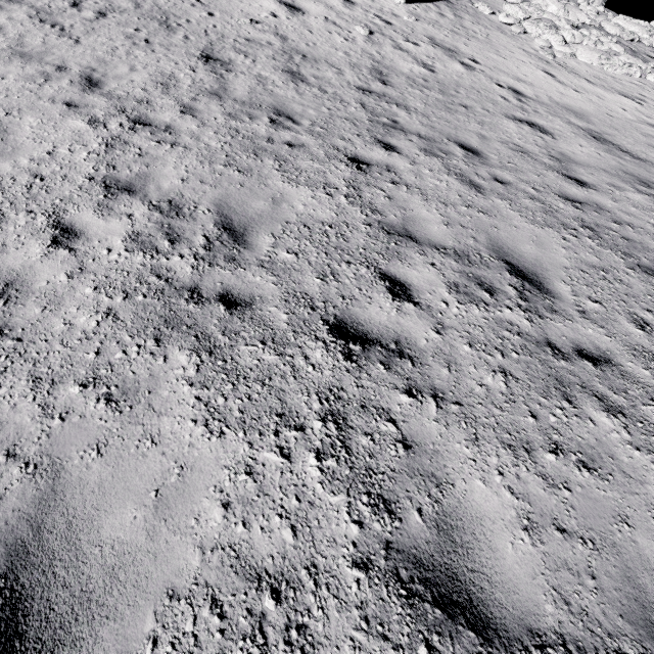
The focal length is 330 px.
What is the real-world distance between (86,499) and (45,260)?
2.87 meters

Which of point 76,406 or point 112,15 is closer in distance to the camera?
point 76,406

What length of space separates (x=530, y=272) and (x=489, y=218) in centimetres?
132

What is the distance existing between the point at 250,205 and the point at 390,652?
16.2 feet

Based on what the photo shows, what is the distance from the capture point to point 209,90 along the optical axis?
7.39 meters

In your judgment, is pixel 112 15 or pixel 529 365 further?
pixel 112 15

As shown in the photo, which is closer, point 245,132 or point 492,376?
point 492,376

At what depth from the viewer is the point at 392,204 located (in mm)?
5332

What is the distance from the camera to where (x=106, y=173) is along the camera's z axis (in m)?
4.90

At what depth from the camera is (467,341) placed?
12.0ft

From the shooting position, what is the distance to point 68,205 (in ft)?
14.2

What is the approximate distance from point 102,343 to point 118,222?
79.3 inches

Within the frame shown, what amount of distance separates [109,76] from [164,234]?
5.84m

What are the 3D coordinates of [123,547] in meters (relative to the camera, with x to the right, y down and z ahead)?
(-1.32, 1.42, 2.11)

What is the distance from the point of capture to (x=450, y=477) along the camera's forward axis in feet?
8.67

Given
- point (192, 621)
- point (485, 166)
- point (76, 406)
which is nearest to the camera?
point (192, 621)

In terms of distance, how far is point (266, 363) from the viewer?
315 cm

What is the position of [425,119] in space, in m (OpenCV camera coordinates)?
(2.44, -5.15, 8.10)

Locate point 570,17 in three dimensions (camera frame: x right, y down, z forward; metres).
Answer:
(12.57, -15.94, 16.86)

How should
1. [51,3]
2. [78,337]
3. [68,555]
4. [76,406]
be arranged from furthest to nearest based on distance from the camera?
[51,3], [78,337], [76,406], [68,555]

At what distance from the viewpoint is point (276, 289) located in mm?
3840

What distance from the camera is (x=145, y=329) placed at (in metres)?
3.25

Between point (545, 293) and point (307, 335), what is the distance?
131 inches
